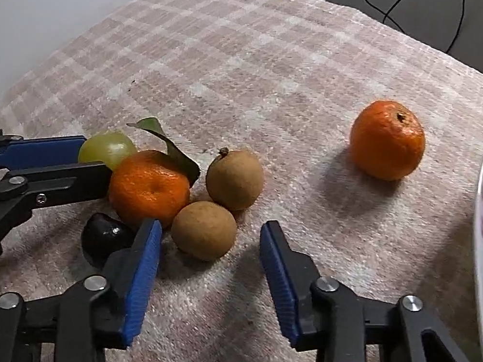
Operator: If I exchange the positions of the small brown fruit near (204,231) and the small orange fruit near (386,136), which way does the small brown fruit near (204,231) travel in this photo, left or right?
Robot: Right.
Operator: Were the wrist camera rolled upside down about its lens axis, would the small brown fruit near (204,231) show up to the right or left of the small orange fruit near (386,136)?
Robot: Right.
Operator: If a horizontal line swept up the image from its bottom edge, which would it touch first, the small orange fruit near (386,136) or the small brown fruit near (204,231)?
Robot: The small brown fruit.
